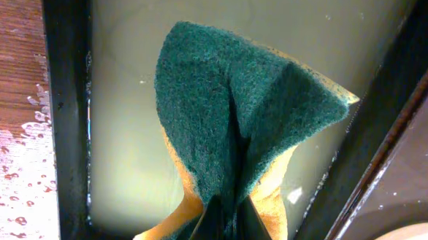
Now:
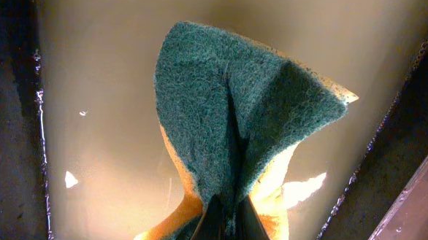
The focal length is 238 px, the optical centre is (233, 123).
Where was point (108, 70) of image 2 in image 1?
[141, 65]
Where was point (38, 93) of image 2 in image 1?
[87, 84]
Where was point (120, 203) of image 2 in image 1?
[143, 176]
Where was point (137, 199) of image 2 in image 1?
[157, 172]
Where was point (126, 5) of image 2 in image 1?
[158, 16]
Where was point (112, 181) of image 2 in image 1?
[138, 156]
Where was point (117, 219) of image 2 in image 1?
[139, 190]
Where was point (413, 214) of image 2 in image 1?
[390, 194]
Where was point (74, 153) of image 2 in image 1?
[109, 132]
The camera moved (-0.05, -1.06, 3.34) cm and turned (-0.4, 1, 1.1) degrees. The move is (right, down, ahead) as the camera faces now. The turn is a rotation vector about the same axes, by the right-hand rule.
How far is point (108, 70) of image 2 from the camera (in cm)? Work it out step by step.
In image 1: (141, 65)
Lens distortion: small
Corrected for the turn = (141, 65) rotated by (0.4, -1, -1.1) degrees = (135, 65)
Parallax in x = 135 − 108 = 27 px
Pixels from centre = 135 − 233 = -98 px
Depth = (focal length × move right − pixels from centre × move ahead) ÷ parallax = (238 × (-0.05) − (-98) × 3.34) ÷ 27 = (-11.9 − (-327.32)) ÷ 27 = 315.42 ÷ 27 = 11.7 cm
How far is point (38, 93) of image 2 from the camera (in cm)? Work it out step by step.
In image 1: (87, 84)
Lens distortion: small
Corrected for the turn = (87, 84) rotated by (0.4, -1, -1.1) degrees = (80, 85)
Parallax in x = 80 − 38 = 42 px
Pixels from centre = 80 − 233 = -153 px
Depth = (focal length × move right − pixels from centre × move ahead) ÷ parallax = (238 × (-0.05) − (-153) × 3.34) ÷ 42 = (-11.9 − (-511.02)) ÷ 42 = 499.12 ÷ 42 = 11.9 cm
